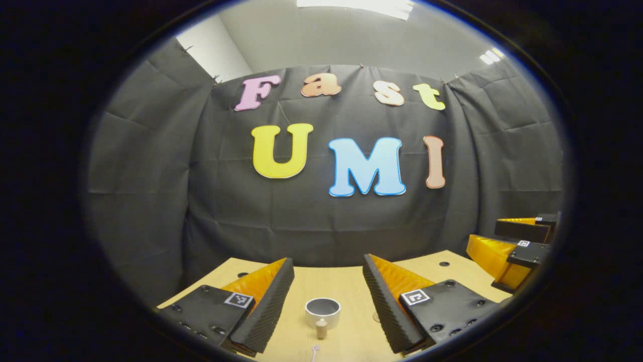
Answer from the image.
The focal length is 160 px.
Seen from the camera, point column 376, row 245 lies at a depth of 670 mm.
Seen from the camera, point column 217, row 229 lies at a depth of 688 mm.
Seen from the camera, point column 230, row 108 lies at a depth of 706 mm.
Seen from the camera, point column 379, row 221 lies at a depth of 670 mm.
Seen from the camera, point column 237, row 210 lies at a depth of 688 mm.
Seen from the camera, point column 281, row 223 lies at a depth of 682 mm.
